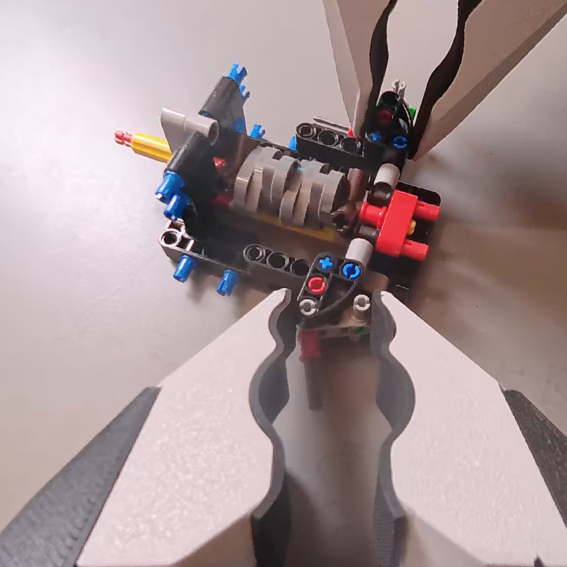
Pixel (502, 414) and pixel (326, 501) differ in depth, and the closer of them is pixel (502, 414).
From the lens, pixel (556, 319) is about 16.0cm away.
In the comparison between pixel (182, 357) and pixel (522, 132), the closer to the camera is pixel (182, 357).
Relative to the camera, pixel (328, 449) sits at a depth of 14.5cm.
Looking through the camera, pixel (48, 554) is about 6.4cm away.
